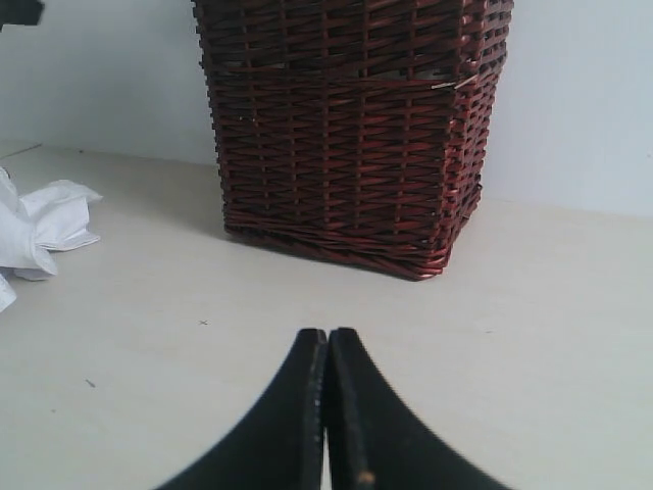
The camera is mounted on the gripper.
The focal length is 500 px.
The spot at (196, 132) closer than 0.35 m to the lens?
no
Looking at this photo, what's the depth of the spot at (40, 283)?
around 0.532 m
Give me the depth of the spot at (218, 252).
around 0.581 m
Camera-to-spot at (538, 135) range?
around 0.617 m
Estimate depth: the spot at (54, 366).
around 0.419 m
